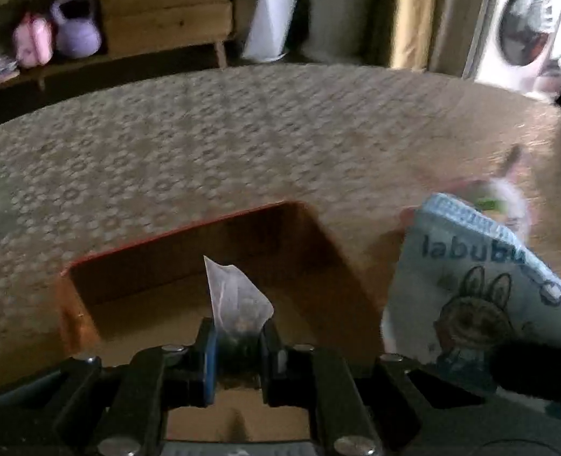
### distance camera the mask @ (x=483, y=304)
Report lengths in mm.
131 mm

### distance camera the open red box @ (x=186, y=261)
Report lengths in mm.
290 mm

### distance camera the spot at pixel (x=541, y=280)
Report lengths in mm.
117 mm

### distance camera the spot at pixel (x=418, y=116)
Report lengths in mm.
528 mm

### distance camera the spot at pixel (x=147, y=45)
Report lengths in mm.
1398 mm

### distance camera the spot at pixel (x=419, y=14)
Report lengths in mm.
1441 mm

